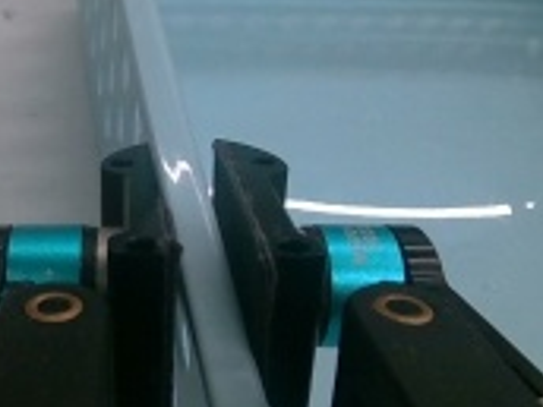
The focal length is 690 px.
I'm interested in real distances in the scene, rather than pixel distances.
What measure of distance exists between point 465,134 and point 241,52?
0.075 m

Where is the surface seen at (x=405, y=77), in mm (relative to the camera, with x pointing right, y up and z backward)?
(43, 42, -242)

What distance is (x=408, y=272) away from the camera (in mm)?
87

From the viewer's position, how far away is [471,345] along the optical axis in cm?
7.3

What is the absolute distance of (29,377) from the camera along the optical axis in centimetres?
6.0

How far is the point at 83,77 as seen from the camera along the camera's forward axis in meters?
0.218

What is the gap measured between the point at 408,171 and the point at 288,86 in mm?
46

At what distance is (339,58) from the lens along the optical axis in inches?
9.44

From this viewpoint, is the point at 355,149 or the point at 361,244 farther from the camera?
the point at 355,149

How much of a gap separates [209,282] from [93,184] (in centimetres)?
11.5

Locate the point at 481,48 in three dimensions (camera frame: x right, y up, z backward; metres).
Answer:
(0.073, 0.055, -0.264)

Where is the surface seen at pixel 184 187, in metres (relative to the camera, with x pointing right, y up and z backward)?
(-0.012, 0.002, -0.095)

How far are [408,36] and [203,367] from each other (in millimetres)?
200

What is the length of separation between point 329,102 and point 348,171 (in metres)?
0.027

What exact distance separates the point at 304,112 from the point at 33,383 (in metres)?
0.170

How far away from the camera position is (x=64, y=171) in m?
0.193

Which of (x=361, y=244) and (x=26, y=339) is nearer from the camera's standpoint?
(x=26, y=339)

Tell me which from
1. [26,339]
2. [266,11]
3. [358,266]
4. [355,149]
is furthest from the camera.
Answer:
[266,11]

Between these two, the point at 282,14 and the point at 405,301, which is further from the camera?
the point at 282,14

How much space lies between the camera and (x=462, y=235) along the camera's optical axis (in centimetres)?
20.9

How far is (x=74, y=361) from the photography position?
6.3cm

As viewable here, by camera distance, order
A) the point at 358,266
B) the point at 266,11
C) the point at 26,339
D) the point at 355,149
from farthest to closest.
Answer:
1. the point at 266,11
2. the point at 355,149
3. the point at 358,266
4. the point at 26,339

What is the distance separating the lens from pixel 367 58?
0.243 meters
